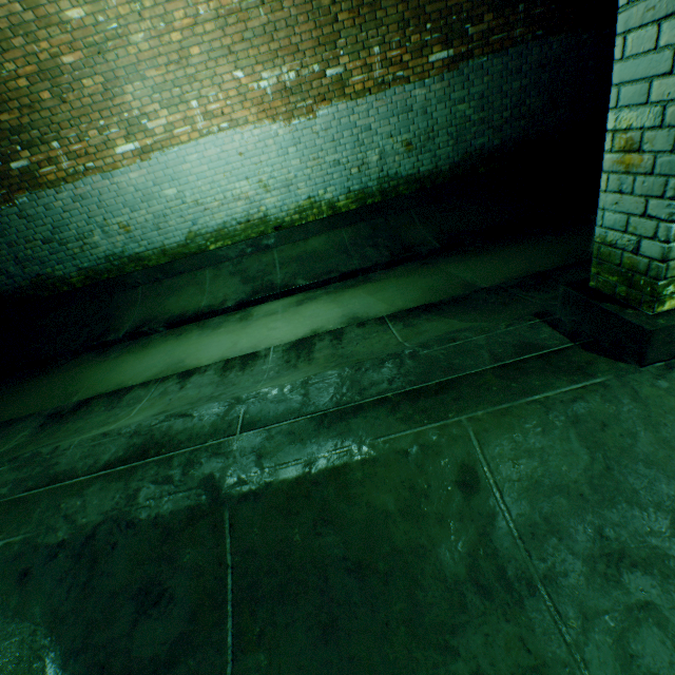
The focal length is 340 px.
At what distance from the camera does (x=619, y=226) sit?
5.69ft

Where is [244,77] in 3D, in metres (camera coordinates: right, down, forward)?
(-1.37, -3.81, 4.95)

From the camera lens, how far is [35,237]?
224 inches

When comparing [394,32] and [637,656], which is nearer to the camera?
[637,656]

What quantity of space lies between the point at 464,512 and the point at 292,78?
5.96 meters

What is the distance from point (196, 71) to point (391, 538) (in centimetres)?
618

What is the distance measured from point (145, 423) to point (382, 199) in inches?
207

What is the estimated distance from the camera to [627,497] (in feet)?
4.66

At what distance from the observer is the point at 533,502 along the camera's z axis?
1.47 m

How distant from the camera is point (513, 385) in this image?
1.84 meters

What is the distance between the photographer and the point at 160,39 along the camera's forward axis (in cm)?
453

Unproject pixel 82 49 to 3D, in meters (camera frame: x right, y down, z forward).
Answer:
(-3.36, -3.80, 4.45)

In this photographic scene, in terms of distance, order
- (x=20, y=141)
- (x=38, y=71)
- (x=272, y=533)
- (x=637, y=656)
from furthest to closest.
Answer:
(x=20, y=141)
(x=38, y=71)
(x=272, y=533)
(x=637, y=656)

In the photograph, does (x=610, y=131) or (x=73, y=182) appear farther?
(x=73, y=182)

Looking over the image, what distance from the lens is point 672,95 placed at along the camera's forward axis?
134cm

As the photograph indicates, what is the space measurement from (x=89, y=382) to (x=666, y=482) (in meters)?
5.42

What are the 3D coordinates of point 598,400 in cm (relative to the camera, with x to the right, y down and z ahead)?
(126, 30, 163)

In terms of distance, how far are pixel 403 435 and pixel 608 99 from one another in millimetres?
7339

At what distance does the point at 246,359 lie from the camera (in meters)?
3.55

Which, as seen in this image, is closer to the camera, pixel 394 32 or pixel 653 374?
pixel 653 374

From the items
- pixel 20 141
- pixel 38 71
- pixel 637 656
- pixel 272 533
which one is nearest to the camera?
pixel 637 656

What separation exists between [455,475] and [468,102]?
20.1 ft

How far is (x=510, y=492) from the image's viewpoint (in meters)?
1.51
